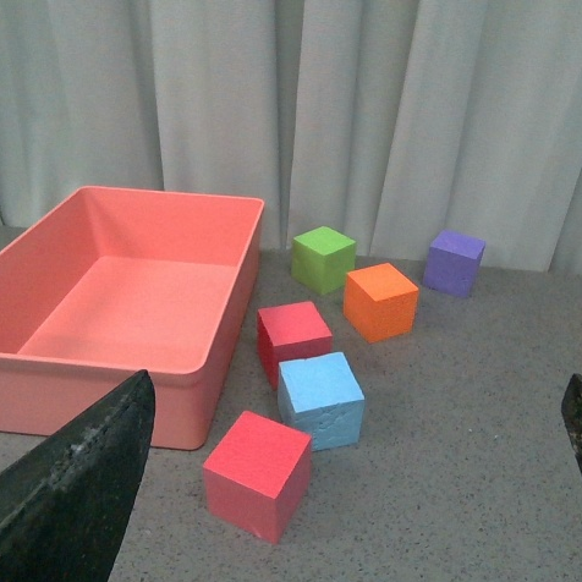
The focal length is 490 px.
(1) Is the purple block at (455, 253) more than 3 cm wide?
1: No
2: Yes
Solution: 2
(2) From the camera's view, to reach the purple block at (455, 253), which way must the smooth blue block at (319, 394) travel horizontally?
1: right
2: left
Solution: 1
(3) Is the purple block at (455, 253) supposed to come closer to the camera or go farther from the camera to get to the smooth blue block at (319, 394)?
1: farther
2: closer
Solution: 2
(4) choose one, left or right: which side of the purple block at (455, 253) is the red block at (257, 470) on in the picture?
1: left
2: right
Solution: 1
